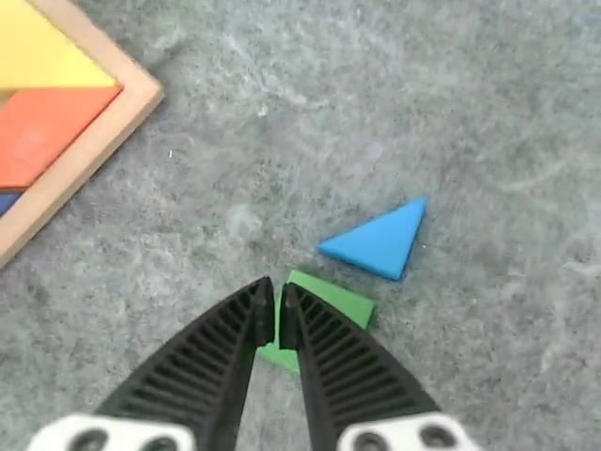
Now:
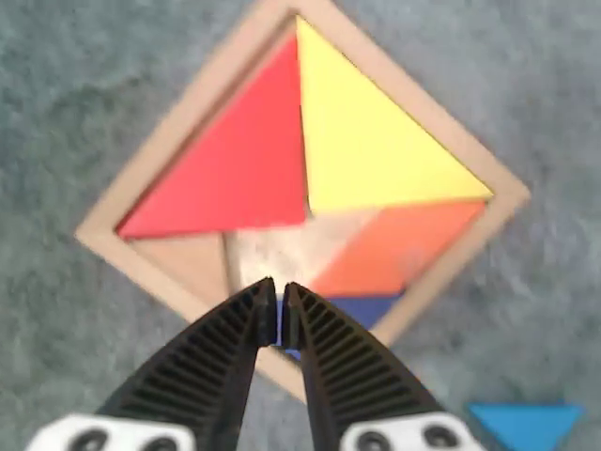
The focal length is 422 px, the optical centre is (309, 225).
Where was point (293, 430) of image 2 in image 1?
[151, 343]
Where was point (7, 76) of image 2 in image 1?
out of view
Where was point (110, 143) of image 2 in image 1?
out of view
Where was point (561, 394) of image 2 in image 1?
[406, 198]
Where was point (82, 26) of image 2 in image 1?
out of view
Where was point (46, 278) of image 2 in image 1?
out of view
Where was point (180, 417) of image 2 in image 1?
on the gripper
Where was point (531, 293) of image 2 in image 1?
[320, 108]
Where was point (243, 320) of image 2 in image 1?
on the gripper
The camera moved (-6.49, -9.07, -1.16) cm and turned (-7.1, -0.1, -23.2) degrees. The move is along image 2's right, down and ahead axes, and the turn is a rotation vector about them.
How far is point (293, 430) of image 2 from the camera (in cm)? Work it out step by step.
Match in image 1: (151, 343)
Lens distortion: small
With the camera's turn undone = (151, 343) rotated by (7.1, 0.1, 23.2) degrees = (132, 220)
Shift in y = 220 - 430 = -210 px
Pixels from centre = 220 - 225 = -5 px
Depth = (focal length * move down - pixels from centre * move ahead) / shift = (422 * (-9.07) - (-5) * (-1.16)) / (-210) = (-3827.54 - 5.8) / (-210) = -3833.34 / (-210) = 18.3 cm
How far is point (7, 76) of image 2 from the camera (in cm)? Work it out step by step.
Match in image 1: out of view, so can't triangulate
Depth ≈ 15.1 cm
